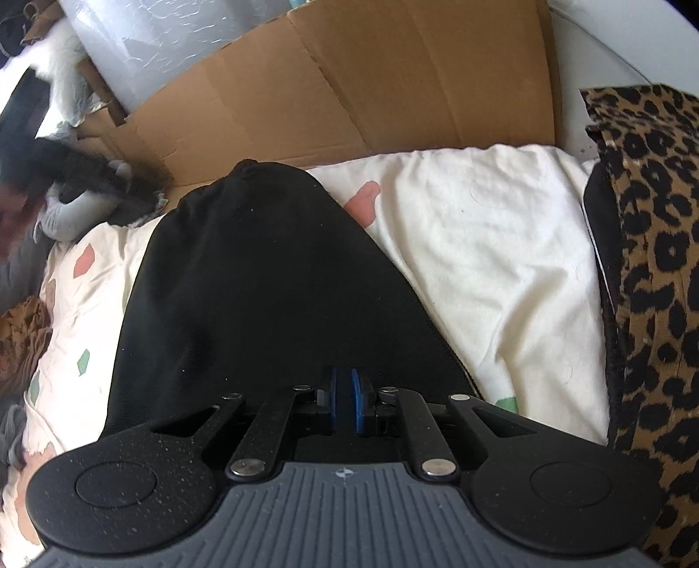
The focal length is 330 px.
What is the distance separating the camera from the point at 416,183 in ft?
0.944

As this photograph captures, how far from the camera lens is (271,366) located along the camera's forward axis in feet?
0.738

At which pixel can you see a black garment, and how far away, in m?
(262, 280), 0.279 m

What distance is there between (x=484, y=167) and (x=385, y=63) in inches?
5.59

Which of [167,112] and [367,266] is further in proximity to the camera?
[167,112]

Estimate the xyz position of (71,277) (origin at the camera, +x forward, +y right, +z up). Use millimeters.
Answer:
(490, -566, 47)

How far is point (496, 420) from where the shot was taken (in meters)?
0.077

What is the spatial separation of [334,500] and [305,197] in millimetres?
298

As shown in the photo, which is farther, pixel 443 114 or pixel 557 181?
pixel 443 114

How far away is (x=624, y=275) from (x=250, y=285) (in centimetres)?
27.8

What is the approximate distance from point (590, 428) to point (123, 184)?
842mm

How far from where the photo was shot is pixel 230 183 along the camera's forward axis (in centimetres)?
38.6

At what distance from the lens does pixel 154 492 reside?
44 mm

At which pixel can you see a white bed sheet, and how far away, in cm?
(489,245), 22.1 cm

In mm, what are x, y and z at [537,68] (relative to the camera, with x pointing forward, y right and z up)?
(197, 166, 204)

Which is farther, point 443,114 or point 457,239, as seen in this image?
point 443,114

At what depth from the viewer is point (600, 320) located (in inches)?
6.07

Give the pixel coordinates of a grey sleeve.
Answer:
(66,210)

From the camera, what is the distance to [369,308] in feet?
0.732

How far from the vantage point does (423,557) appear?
35mm

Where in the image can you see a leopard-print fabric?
(647, 262)

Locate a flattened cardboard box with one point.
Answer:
(393,83)
